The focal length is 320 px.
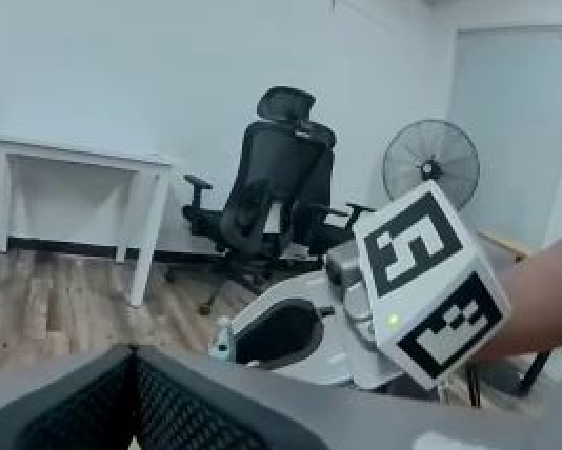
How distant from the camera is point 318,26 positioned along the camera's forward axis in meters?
2.127

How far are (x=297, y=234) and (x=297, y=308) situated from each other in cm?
189.0

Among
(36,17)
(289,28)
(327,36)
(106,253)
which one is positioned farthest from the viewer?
(327,36)

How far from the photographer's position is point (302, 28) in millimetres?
2049

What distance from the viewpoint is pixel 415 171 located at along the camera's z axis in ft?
9.029

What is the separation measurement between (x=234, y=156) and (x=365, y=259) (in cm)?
188.3

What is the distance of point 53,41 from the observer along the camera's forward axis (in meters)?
1.166

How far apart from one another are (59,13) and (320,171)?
1949 millimetres

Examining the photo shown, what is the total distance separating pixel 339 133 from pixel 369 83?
1.642 feet

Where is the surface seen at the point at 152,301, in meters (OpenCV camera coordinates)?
(-0.620, 0.406, 1.521)

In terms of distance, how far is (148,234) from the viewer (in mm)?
1321

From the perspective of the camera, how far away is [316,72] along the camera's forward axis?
2.213 metres

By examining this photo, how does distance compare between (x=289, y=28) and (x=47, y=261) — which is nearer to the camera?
(x=47, y=261)

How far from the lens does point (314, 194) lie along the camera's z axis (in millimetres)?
2353

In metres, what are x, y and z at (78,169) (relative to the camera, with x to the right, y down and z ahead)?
(-1.065, -0.305, 1.465)

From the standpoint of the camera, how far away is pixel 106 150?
1.062 m

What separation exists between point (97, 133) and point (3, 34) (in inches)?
29.62

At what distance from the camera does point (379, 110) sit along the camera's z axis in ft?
8.861

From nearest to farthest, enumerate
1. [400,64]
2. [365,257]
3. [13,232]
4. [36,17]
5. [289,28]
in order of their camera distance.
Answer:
[365,257] → [36,17] → [13,232] → [289,28] → [400,64]

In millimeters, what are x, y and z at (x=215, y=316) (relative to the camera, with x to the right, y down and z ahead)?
(-309, 473, 1621)

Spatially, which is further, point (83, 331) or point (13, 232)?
point (13, 232)

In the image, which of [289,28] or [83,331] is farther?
[289,28]

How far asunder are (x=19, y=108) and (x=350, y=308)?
5.726ft
